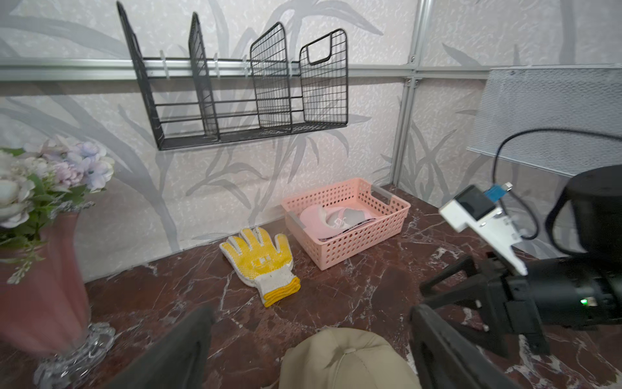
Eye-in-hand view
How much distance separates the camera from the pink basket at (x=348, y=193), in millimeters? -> About 731 mm.
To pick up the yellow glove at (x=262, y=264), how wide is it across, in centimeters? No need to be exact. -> About 13 cm.
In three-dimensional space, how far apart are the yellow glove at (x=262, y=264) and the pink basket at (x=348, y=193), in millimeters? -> About 365 mm.
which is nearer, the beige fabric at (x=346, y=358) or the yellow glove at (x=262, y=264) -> The beige fabric.
